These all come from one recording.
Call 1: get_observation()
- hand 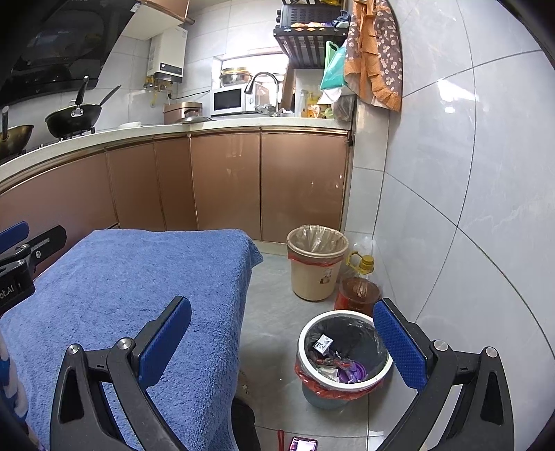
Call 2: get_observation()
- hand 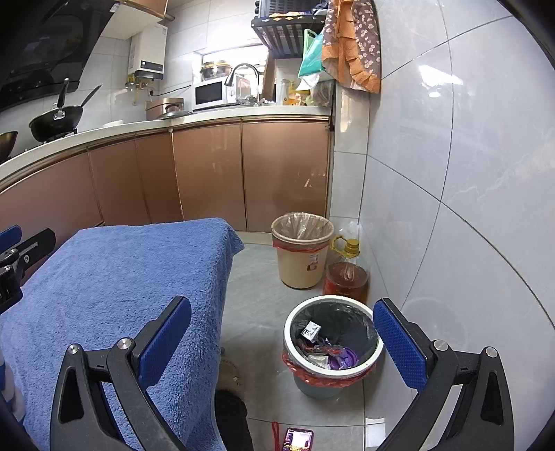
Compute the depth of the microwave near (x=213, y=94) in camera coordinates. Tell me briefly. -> Around 1386 mm.
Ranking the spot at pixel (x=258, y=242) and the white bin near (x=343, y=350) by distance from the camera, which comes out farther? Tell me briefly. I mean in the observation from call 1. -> Looks like the spot at pixel (x=258, y=242).
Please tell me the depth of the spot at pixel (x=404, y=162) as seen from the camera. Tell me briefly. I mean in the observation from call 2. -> Approximately 449 mm.
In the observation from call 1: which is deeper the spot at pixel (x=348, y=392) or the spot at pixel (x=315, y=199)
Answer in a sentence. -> I'd go with the spot at pixel (x=315, y=199).
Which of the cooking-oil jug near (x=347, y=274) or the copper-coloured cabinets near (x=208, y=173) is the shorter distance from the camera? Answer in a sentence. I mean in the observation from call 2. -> The cooking-oil jug is the nearer one.
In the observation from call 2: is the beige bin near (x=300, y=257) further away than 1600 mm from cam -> No.
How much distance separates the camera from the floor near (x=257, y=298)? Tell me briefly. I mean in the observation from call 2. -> Approximately 933 mm.
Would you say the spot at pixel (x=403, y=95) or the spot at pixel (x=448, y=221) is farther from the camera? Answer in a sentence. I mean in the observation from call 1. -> That's the spot at pixel (x=403, y=95).
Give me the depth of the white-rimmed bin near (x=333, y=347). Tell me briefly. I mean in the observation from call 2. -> Around 538 mm.
